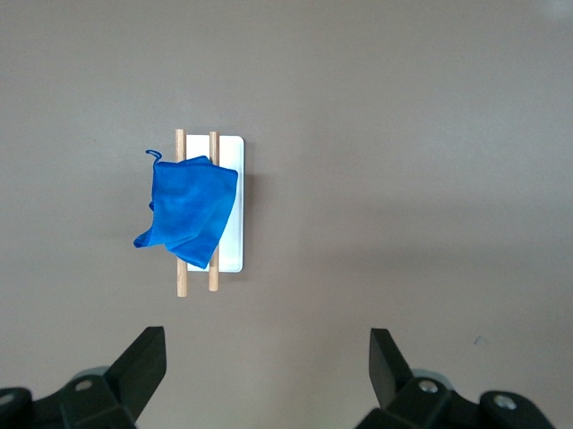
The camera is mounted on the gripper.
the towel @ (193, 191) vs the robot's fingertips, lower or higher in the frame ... higher
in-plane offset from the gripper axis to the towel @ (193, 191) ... 11.6 cm left and 7.1 cm up
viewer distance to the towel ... 45.9 cm
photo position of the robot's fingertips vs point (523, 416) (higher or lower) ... higher
